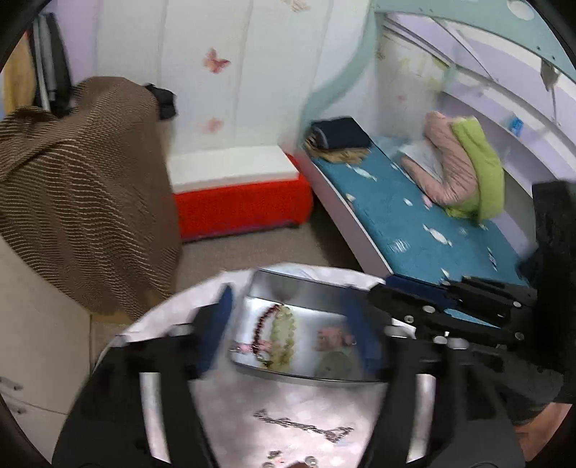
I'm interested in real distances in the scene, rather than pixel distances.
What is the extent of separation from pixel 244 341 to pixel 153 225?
1.876 ft

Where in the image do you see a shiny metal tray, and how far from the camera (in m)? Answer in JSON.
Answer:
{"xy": [306, 288], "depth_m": 0.217}

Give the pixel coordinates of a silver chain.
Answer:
(302,426)

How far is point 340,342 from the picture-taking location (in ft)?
0.748

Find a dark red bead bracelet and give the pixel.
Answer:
(263, 318)

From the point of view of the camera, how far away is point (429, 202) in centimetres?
102.7

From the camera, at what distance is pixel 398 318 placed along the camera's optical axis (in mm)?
115

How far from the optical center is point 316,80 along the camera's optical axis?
39.18 inches

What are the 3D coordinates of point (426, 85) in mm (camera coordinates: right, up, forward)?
(1025, 1091, 1130)

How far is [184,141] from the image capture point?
1012mm

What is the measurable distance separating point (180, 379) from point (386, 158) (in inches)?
58.20

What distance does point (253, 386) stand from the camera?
7.30 inches

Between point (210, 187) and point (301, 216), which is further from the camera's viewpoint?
point (301, 216)

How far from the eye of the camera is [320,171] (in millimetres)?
1066

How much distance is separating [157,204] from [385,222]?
0.856 metres

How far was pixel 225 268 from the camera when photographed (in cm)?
106.7

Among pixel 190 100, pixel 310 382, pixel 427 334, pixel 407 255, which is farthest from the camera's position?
pixel 190 100

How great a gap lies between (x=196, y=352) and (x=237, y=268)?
40.88 inches

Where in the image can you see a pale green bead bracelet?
(284, 338)

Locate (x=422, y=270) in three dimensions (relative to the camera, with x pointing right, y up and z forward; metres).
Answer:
(0.486, -0.142, 0.689)

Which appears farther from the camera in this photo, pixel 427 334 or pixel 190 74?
pixel 190 74
